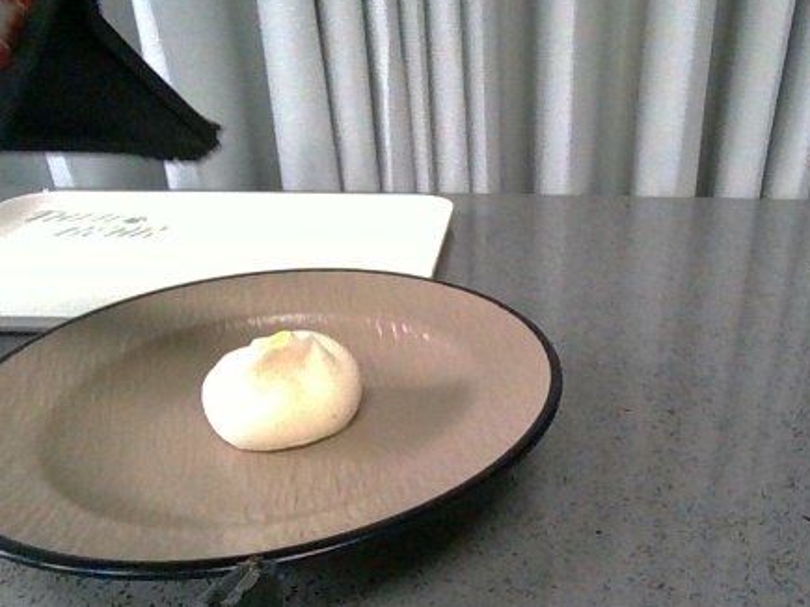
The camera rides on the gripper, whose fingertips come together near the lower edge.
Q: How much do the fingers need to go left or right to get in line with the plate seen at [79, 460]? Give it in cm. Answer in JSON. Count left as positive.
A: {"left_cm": 16.1}
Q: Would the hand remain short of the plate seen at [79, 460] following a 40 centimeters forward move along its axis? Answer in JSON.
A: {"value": false}
